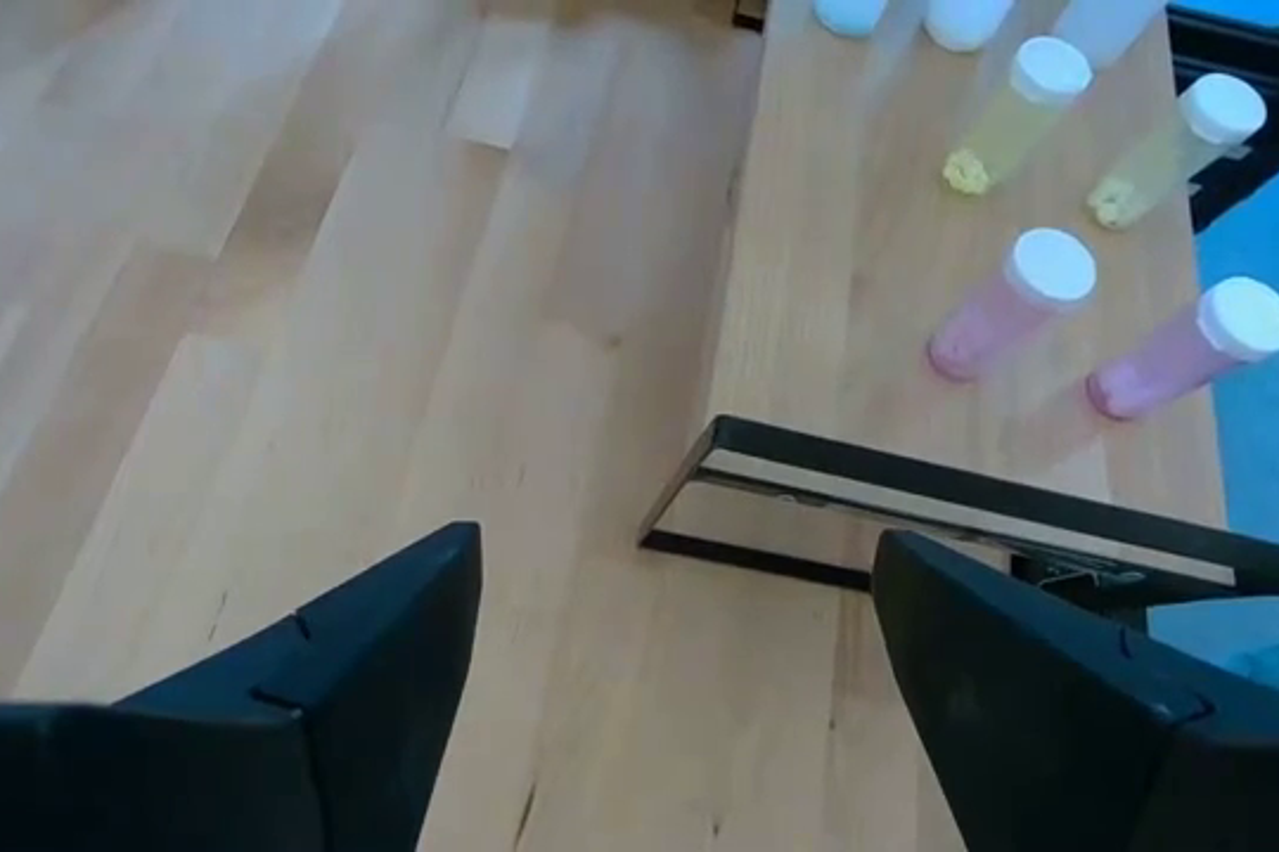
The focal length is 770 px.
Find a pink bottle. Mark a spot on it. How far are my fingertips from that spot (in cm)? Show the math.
Where the fingertips would meet: pixel (681, 567), depth ≈ 11.0 cm
Pink bottle: pixel (1038, 287), depth ≈ 23.4 cm
Ahead = object depth - fingertip depth = 23.4 - 11.0 = 12.4 cm
Right of the fingertips ≈ 12.2 cm
Down from the fingertips ≈ -6.4 cm
Total distance = √(ahead² + right² + down²) = √(12.4² + 12.2² + (-6.4)²) = 18.5 cm
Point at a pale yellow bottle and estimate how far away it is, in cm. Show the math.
Location: (1033, 98)
Edges: (991, 98), (1038, 138)
Apparent span = √((1038 - 991)² + (138 - 98)²) = 62 px
Physical span ≈ 2.3 cm
Distance = focal length · physical span / apparent span = 770 · 2.3 / 62 = 28.6 cm
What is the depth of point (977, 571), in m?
0.088
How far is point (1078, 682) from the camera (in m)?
0.066
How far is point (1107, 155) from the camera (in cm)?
34.0
